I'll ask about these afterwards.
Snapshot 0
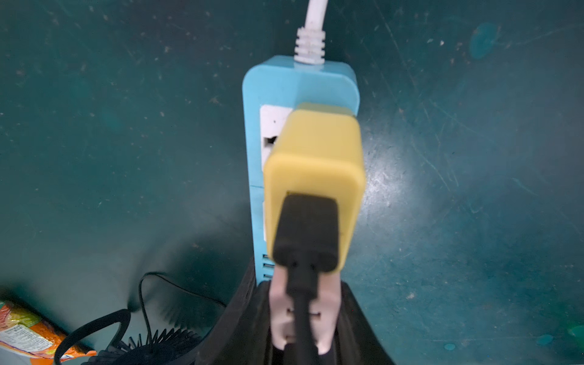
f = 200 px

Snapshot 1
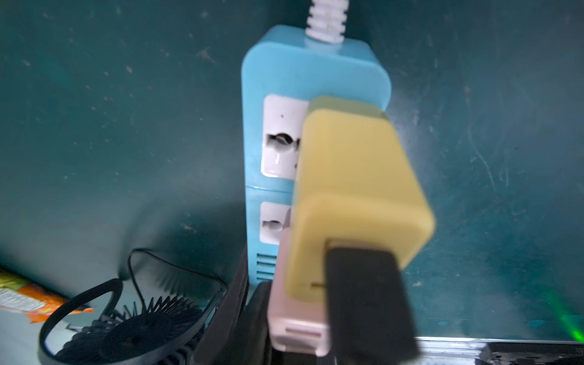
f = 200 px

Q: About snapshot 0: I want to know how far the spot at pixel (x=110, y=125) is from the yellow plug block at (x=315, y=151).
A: 17.9 cm
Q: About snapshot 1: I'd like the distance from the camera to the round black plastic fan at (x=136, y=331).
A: 22.3 cm
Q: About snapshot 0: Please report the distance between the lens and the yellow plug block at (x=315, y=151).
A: 6.5 cm
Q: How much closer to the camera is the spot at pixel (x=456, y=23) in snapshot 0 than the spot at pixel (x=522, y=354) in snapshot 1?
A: 14.6 cm
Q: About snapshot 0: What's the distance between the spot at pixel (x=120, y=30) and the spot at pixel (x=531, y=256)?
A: 33.5 cm
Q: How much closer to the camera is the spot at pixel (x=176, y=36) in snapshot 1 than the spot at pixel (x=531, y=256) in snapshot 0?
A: 7.1 cm
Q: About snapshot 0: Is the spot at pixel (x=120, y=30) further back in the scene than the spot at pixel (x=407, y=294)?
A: no
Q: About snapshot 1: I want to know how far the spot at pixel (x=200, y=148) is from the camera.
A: 12.9 cm
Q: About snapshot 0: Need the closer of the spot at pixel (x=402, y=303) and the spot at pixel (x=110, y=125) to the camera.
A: the spot at pixel (x=110, y=125)
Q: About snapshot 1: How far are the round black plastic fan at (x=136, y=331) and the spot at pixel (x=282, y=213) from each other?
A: 24.9 cm
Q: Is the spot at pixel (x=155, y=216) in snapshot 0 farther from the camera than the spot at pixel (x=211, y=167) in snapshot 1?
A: yes
